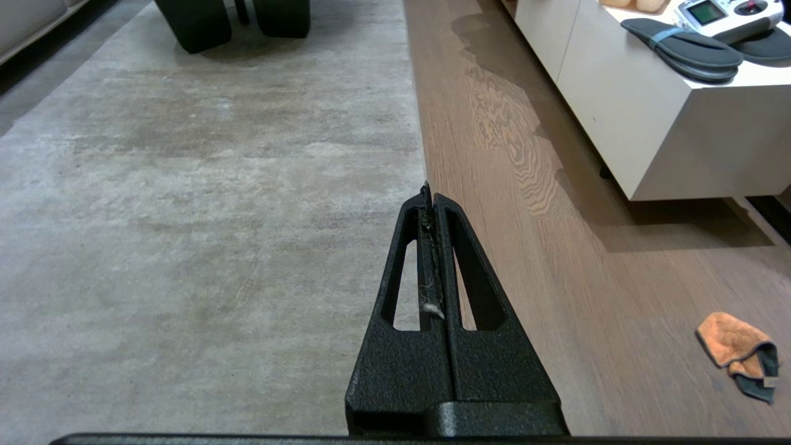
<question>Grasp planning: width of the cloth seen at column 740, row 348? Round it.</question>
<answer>0.1 meters</answer>
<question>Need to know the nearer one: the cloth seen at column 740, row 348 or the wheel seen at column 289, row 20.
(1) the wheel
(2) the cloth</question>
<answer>(2)</answer>
